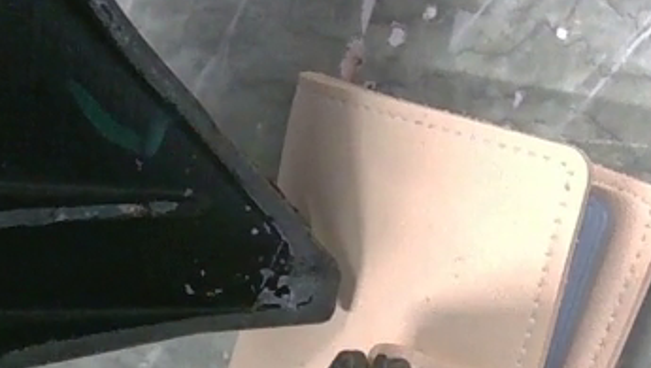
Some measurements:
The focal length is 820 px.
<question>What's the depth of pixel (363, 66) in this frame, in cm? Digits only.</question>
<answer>18</answer>
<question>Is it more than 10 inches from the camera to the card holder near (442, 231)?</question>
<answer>No</answer>
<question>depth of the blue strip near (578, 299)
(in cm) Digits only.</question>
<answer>15</answer>
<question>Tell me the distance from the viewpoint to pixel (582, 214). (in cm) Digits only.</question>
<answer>14</answer>
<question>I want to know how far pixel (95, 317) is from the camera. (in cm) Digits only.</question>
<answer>14</answer>
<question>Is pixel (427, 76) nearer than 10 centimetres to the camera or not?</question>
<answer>No</answer>
